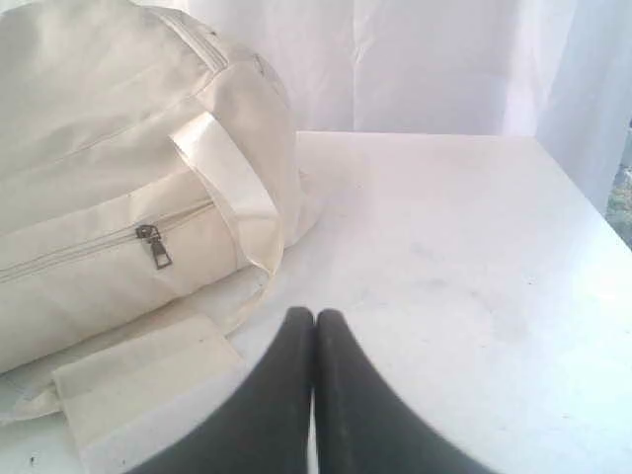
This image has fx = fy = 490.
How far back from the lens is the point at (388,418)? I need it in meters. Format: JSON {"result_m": 0.073}
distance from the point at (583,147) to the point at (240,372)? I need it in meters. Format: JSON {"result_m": 0.690}
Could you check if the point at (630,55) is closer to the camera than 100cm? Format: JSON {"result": true}
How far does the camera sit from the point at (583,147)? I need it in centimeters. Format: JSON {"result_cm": 78.0}
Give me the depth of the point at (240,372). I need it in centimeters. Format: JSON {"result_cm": 32.7}
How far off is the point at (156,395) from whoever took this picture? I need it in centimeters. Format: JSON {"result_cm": 31.1}
